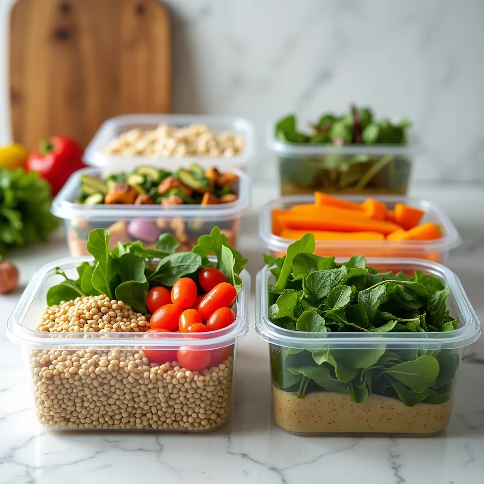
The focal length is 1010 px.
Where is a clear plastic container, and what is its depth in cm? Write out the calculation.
Pixel: (125, 371)
Opposite edges: (8, 338), (231, 386)
Size in pixels = √((231 - 8)² + (386 - 338)²) = 228 px
Physical size ≈ 14.9 cm
Distance = focal length × physical size / size in pixels = 1010 × 14.9 / 228 = 66.0 cm
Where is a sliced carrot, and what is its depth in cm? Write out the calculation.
Pixel: (336, 223)
Opposite edges: (279, 219), (400, 228)
Size in pixels = √((400 - 279)² + (228 - 219)²) = 121 px
Physical size ≈ 10.5 cm
Distance = focal length × physical size / size in pixels = 1010 × 10.5 / 121 = 87.6 cm
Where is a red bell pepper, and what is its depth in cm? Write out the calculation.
Pixel: (56, 160)
Opposite edges: (28, 170), (80, 146)
Size in pixels = √((80 - 28)² + (170 - 146)²) = 57 px
Physical size ≈ 6.2 cm
Distance = focal length × physical size / size in pixels = 1010 × 6.2 / 57 = 109.9 cm
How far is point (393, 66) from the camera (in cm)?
113.0
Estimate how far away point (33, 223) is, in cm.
97.9
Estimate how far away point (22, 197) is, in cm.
97.2
